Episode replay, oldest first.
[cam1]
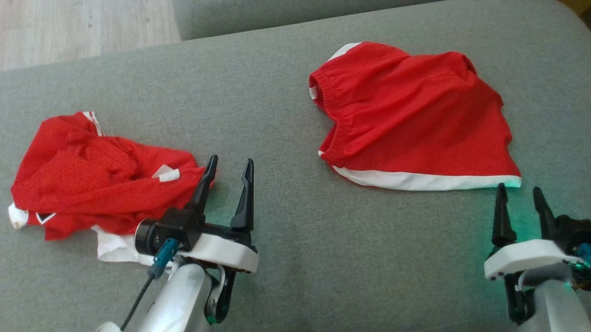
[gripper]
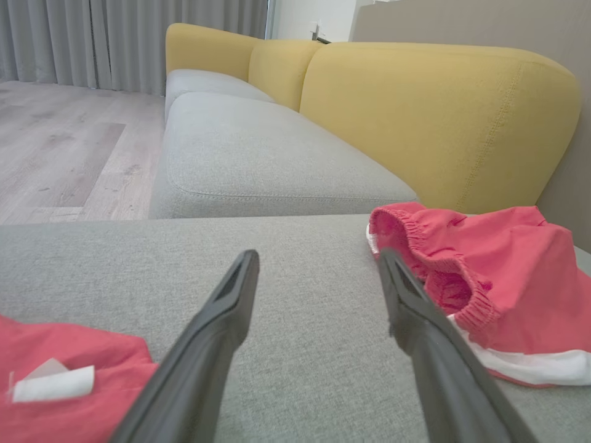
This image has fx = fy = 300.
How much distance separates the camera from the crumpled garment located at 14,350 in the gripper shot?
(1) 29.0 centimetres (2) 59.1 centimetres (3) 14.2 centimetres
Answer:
(3)
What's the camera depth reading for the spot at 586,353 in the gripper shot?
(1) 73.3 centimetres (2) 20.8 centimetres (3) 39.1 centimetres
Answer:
(2)
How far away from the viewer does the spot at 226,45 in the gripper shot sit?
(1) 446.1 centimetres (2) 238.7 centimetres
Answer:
(2)
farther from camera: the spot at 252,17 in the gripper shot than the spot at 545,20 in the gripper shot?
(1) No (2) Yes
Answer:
(2)
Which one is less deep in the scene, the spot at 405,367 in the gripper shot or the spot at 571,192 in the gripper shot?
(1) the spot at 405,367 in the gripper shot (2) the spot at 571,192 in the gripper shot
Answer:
(1)
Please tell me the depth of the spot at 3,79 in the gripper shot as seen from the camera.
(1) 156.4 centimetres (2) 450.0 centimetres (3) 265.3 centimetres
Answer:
(3)
